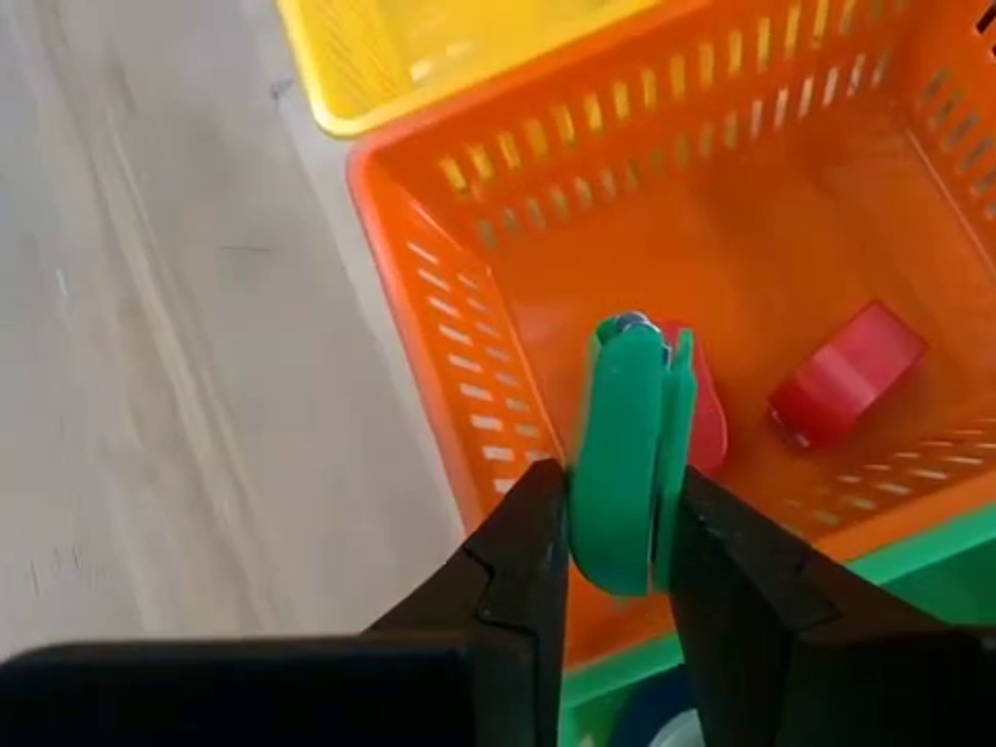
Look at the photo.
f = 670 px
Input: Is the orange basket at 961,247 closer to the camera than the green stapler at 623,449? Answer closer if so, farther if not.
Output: Farther.
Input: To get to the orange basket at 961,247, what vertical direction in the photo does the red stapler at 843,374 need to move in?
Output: Up.
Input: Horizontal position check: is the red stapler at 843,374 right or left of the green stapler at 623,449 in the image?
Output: Right.
